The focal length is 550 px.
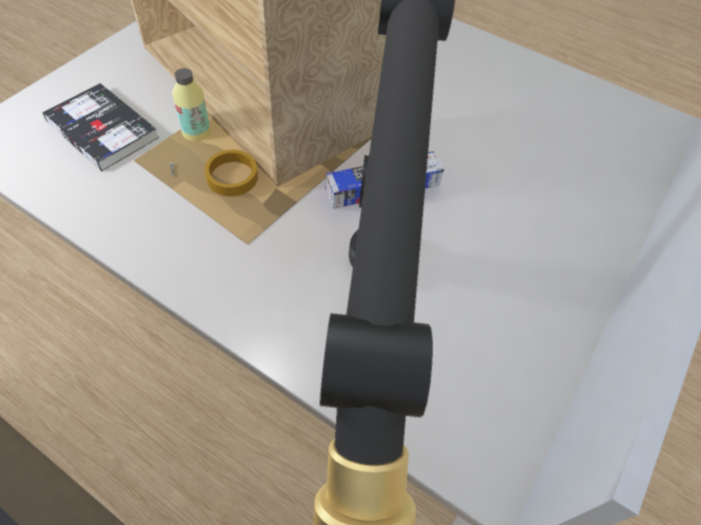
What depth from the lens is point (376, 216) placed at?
18.43 inches

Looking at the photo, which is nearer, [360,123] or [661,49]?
[360,123]

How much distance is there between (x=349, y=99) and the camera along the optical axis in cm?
94.7

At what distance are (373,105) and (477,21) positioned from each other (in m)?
1.742

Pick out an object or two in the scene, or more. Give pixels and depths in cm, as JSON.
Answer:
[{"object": "bottle", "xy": [190, 106], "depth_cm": 97.0}, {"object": "book", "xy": [101, 126], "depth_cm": 101.7}]

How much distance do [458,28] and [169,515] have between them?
1.315 metres

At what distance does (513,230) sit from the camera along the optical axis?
3.152 feet

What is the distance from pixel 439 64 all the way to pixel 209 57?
1.625 feet

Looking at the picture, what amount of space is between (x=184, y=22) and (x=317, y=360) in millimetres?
836

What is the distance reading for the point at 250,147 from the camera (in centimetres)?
102.0

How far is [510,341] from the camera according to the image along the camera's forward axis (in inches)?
33.00

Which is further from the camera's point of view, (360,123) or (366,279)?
(360,123)

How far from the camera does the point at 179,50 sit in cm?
116.9

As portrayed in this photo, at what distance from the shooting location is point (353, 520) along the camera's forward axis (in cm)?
42.6

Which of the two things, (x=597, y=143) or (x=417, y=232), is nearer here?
(x=417, y=232)

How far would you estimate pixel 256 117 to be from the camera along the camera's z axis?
1066 mm

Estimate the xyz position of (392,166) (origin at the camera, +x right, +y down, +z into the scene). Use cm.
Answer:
(3.7, -8.5, 48.8)

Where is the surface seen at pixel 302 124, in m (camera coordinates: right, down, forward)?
(-0.079, -0.228, 0.912)
